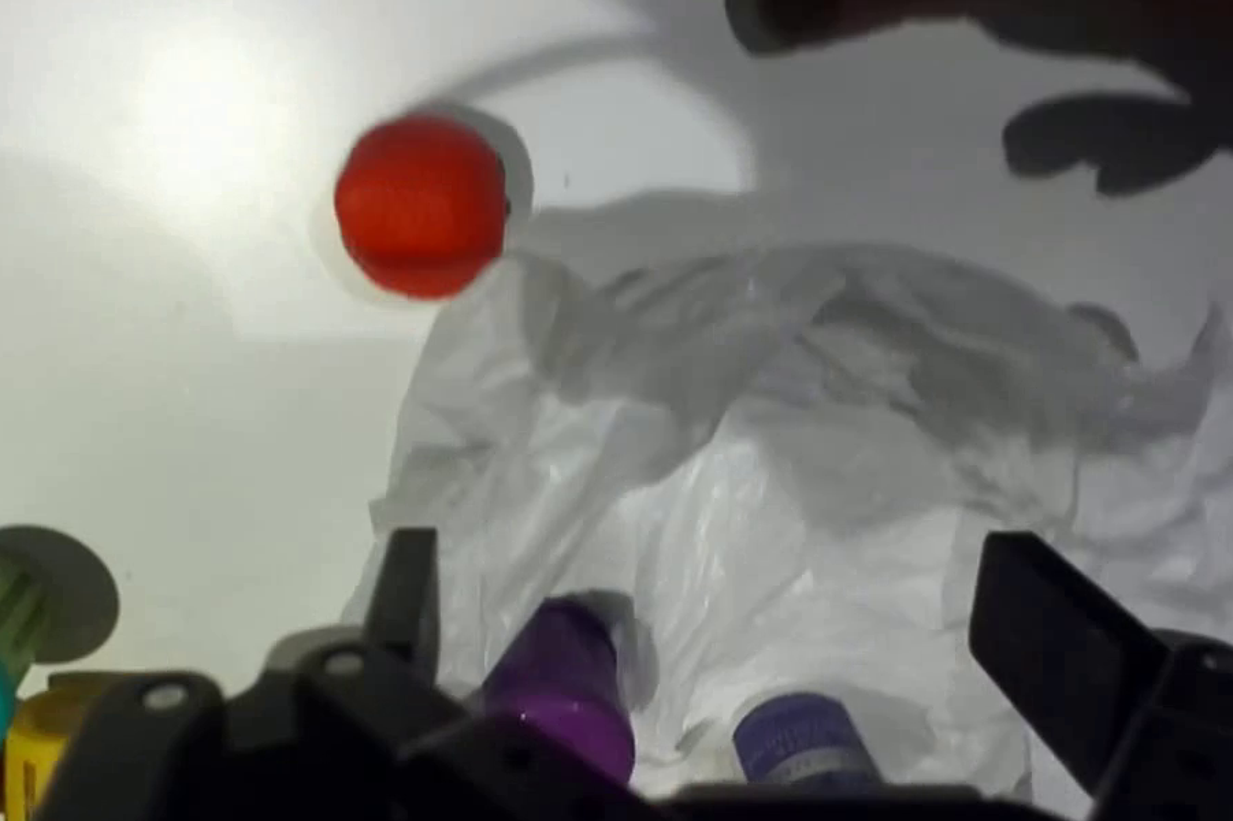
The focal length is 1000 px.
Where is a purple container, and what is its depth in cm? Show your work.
Position in the image: (799, 747)
Opposite edges: (734, 741), (861, 741)
Span in the image = 861 - 734 = 127 px
True span ≈ 4.2 cm
Depth = focal length * true span / span in the image = 1000 * 4.2 / 127 = 33.1 cm
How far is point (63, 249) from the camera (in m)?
0.288
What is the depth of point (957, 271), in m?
0.256
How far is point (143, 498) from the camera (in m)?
0.319
